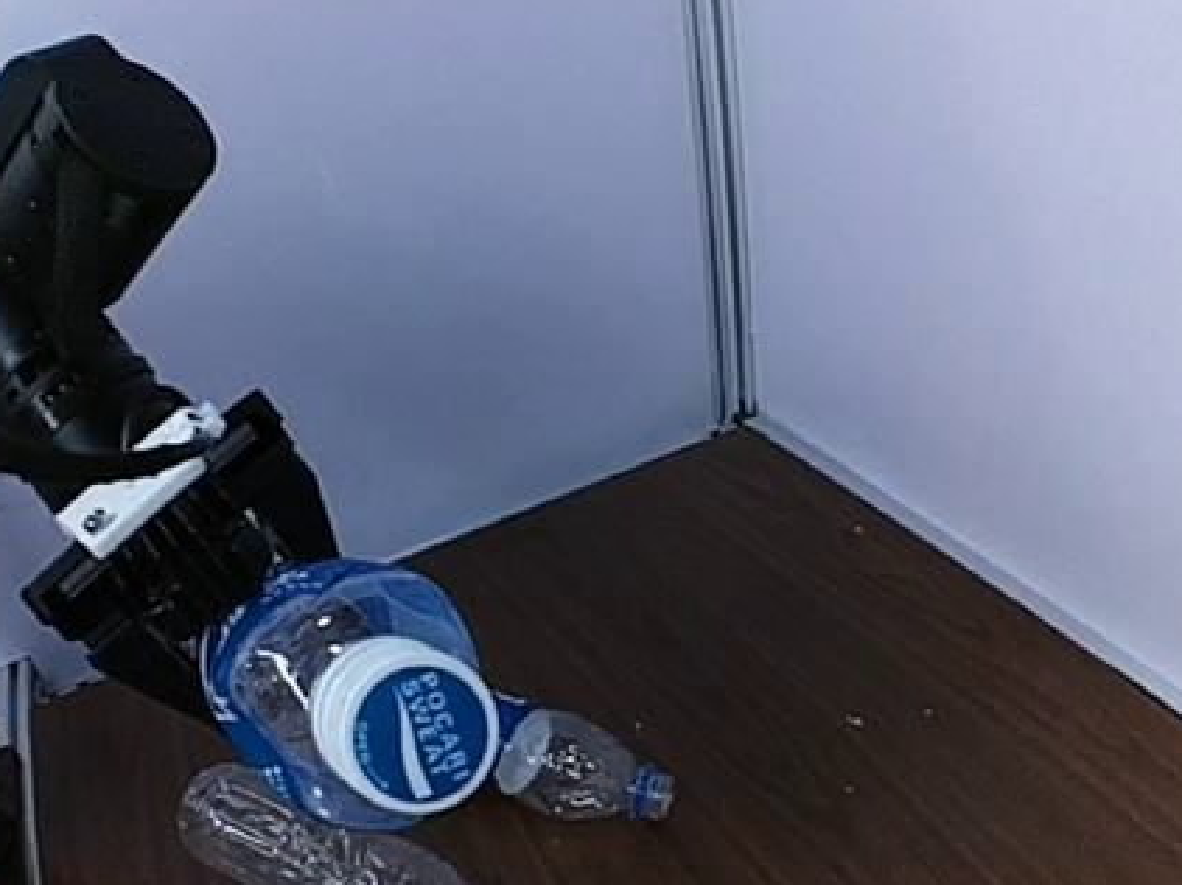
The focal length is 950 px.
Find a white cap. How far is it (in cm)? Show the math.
Position in the image: (401, 709)
Edges: (316, 681), (491, 769)
Size in pixels = sqrt((491 - 316)^2 + (769 - 681)^2) = 196 px
Physical size: about 3.6 cm
Distance = focal length * physical size / size in pixels = 950 * 3.6 / 196 = 17.4 cm
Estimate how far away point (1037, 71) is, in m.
0.52
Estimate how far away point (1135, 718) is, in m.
0.55
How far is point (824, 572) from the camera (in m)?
0.71
